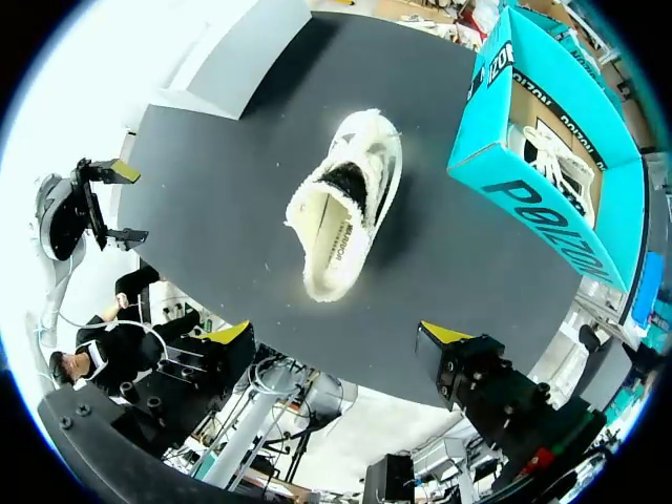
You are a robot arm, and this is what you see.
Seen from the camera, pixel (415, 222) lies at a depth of 30 centimetres.
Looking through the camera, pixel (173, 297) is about 137 centimetres away.
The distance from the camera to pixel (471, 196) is 28 centimetres.
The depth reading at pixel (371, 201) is 21 centimetres.
